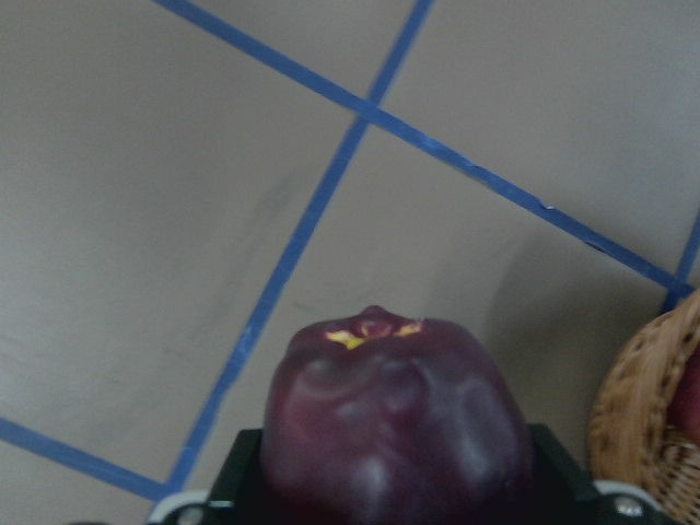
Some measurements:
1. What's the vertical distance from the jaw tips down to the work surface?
The drop is 130 mm.
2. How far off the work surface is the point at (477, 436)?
Its height is 162 mm.
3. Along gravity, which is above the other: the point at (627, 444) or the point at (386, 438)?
It's the point at (386, 438).
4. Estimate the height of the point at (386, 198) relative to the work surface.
Its height is 0 mm.
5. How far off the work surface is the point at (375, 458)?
It's 160 mm up.
